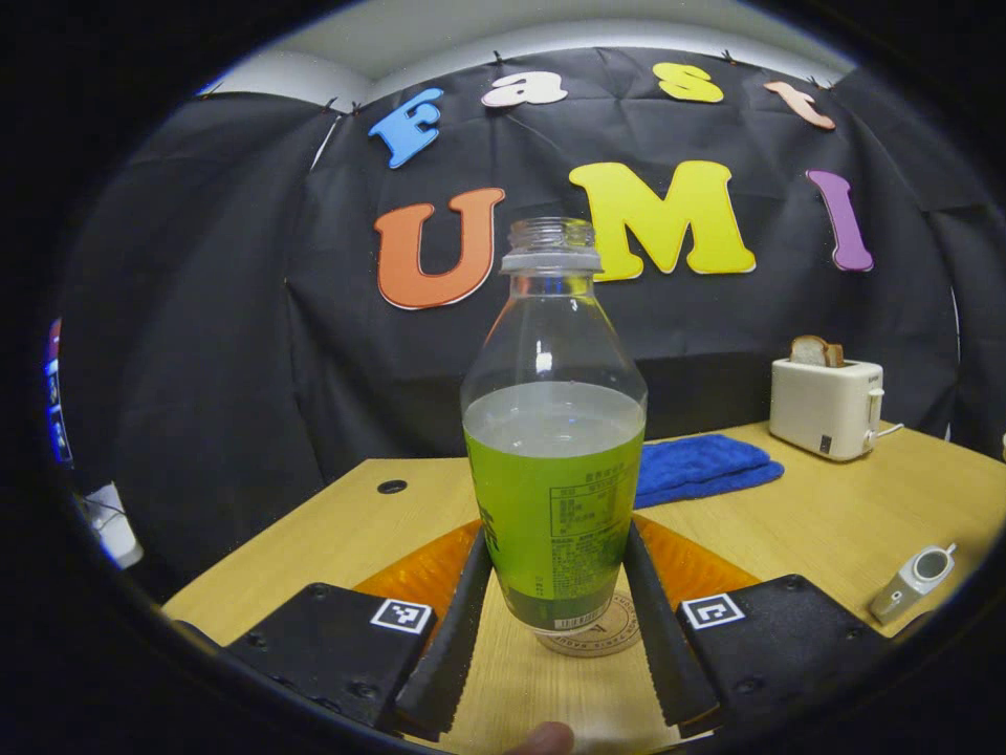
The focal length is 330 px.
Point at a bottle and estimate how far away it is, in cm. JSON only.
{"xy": [553, 460], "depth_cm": 8.9}
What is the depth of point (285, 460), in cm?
55.9
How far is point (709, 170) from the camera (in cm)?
48.5
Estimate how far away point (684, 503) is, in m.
0.346
